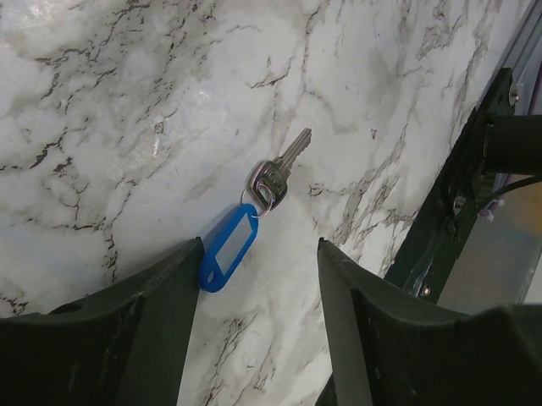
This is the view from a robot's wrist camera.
From this vantage point, how far off is the blue tag at (226, 251), in inches?

6

Need to know how long the blue tag at (226, 251) is before moving on. (Unit: inches)

2

How far is the thin silvery key at (272, 173) to the blue tag at (226, 251), in inches?

2

Tell me the distance between the camera and the thin silvery key at (272, 173). (Unit: inches)

7

